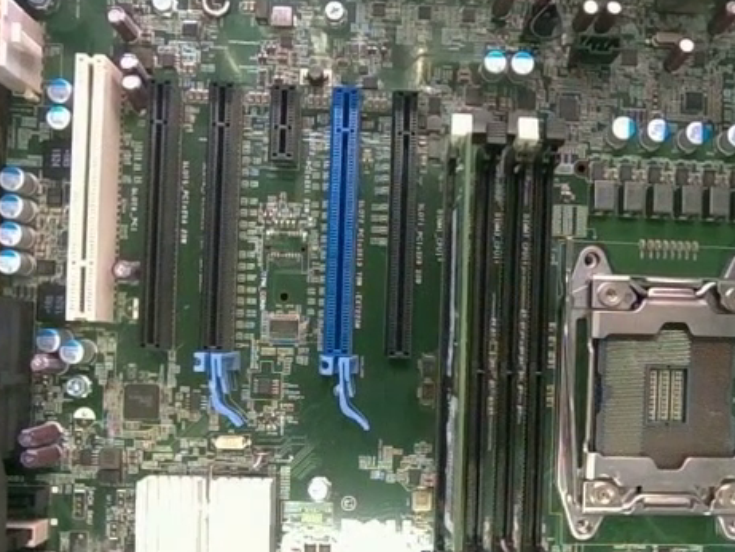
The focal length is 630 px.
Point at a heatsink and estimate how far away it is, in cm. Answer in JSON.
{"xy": [193, 520], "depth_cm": 20.9}
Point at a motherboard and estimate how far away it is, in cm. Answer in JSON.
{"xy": [501, 254], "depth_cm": 22.2}
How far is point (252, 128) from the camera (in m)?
0.219
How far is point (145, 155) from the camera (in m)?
0.216
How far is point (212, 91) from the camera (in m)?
0.208
